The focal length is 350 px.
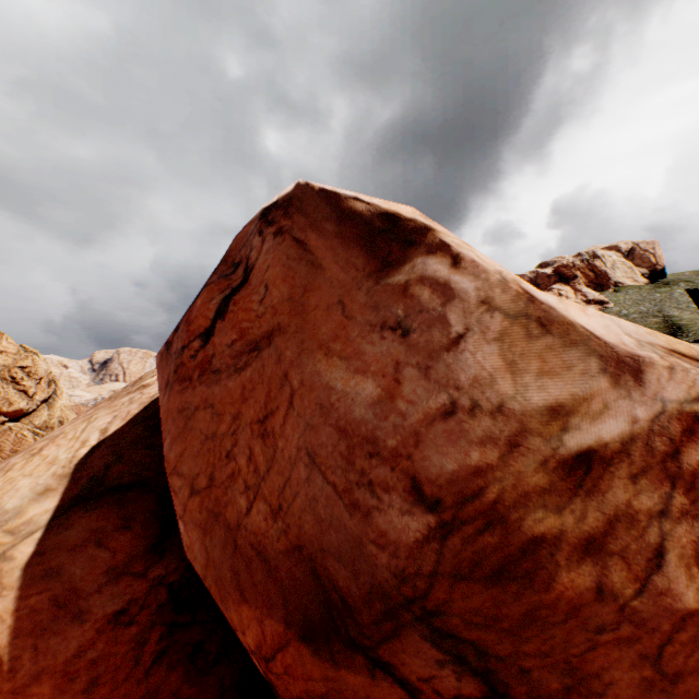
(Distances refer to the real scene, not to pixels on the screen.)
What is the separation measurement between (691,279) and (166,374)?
108 metres

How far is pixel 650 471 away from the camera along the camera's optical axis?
3.65 metres

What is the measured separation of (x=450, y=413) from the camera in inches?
167

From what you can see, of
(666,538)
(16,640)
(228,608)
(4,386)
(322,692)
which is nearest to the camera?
(666,538)

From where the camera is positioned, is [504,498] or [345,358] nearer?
[504,498]

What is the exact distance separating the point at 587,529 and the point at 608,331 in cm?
228

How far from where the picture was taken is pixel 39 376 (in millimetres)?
51656

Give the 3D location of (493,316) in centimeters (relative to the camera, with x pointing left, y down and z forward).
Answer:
(-181, -42, 441)

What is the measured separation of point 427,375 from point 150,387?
12.3 m

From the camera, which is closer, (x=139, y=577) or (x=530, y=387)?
(x=530, y=387)

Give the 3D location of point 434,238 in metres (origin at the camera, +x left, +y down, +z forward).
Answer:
(-1.21, -1.59, 5.01)

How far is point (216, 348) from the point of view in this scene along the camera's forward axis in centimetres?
718

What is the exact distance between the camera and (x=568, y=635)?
370 cm

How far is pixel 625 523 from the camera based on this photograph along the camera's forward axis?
362 centimetres

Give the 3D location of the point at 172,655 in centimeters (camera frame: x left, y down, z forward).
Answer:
(407, 703, 802)

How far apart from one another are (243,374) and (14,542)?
676 centimetres

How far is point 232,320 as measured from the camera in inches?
278

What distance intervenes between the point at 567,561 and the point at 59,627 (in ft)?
32.1

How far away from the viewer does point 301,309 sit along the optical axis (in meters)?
5.97

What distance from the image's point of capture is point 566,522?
3709mm

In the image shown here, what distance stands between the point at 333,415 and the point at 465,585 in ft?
8.18

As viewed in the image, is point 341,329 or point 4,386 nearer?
point 341,329

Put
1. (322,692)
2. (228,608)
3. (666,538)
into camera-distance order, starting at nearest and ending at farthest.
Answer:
(666,538) < (322,692) < (228,608)
